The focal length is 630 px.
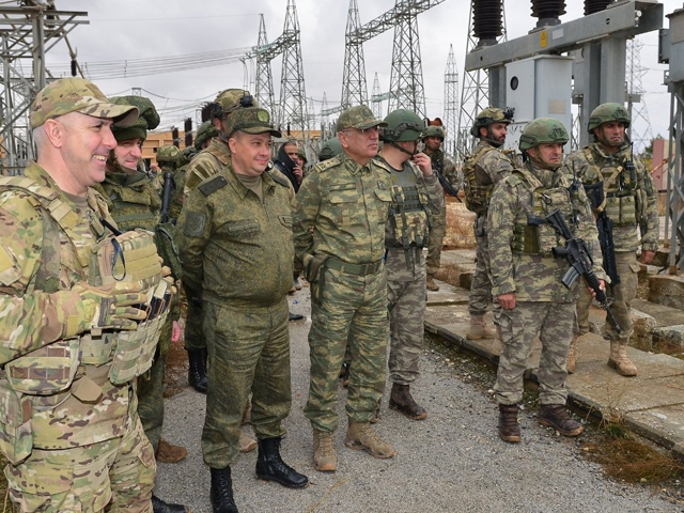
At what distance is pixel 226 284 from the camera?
3.21m

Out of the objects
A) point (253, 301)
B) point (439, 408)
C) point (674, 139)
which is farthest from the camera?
point (674, 139)

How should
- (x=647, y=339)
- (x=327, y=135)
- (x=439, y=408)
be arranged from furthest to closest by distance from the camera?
(x=327, y=135) → (x=647, y=339) → (x=439, y=408)

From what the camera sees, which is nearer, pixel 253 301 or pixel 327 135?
pixel 253 301

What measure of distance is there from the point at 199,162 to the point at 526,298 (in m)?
2.30

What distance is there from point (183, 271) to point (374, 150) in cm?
141

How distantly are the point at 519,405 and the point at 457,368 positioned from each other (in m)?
0.94

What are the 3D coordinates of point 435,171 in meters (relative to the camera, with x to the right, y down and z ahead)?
(1.01, -0.92, 6.76)

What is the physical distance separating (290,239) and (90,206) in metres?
1.38

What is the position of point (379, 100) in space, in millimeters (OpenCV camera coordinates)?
(3138, -12885, 51891)

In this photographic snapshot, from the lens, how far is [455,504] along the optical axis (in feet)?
11.0

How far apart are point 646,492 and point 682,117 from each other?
17.5 feet

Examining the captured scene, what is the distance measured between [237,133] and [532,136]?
2.04 m

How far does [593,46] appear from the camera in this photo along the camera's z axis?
23.7 feet

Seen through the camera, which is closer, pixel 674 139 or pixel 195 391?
pixel 195 391

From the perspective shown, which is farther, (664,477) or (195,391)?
(195,391)

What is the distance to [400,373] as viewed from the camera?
4.60m

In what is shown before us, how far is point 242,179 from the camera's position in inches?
129

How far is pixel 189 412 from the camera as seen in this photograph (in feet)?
15.2

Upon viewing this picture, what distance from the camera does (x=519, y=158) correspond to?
24.1 ft

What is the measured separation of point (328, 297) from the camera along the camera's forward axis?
379 centimetres

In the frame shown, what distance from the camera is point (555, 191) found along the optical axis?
4204 millimetres

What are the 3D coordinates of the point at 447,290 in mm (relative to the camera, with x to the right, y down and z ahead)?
(1379, 441, 8223)
